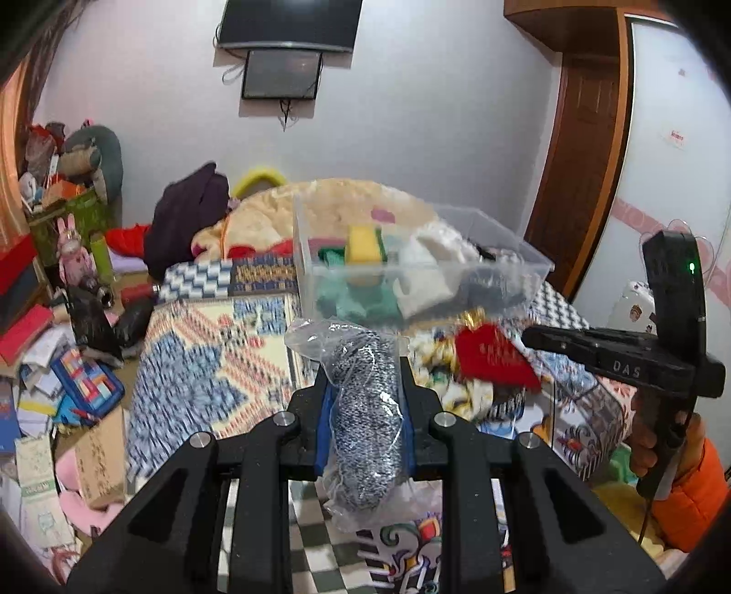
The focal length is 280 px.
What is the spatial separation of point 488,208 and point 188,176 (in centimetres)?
208.2

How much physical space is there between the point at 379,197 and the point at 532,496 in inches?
36.52

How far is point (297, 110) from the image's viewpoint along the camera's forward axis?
1.272m

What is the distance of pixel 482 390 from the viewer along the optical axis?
0.178 metres

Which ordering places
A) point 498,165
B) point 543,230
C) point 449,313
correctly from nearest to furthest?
point 449,313
point 498,165
point 543,230

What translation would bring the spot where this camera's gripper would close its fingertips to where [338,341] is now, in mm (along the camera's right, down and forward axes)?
(-10, -17, -26)

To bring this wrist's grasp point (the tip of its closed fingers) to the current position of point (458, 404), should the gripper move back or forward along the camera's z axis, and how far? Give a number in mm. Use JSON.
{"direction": "forward", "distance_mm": 41}

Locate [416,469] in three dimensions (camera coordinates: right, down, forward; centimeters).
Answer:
(1.4, 4.7, 6.4)

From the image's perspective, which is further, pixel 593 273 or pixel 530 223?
pixel 530 223

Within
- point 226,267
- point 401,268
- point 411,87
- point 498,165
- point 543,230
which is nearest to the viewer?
point 401,268

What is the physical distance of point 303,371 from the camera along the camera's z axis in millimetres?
206

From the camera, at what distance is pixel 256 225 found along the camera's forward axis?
0.724 m

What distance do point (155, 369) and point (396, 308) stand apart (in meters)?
0.210

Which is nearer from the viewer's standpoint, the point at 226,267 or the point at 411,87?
the point at 226,267

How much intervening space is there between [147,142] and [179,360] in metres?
1.642

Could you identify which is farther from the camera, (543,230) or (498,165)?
(543,230)

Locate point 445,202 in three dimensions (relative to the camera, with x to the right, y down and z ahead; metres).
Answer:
(0.574, -0.671, 1.911)

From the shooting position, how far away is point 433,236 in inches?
10.81

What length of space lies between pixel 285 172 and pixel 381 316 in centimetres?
150.6

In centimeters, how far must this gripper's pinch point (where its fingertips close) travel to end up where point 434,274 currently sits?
11.0

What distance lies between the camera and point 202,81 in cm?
97.8

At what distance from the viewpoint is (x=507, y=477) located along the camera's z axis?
6.1cm

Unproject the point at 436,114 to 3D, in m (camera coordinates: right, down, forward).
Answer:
(0.450, -1.164, 1.502)

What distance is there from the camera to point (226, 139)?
1233 mm

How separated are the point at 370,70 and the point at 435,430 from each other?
176.9 centimetres

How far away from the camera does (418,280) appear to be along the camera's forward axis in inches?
8.35

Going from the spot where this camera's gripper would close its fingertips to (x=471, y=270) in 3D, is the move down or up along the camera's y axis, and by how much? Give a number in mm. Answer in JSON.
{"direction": "up", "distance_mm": 55}
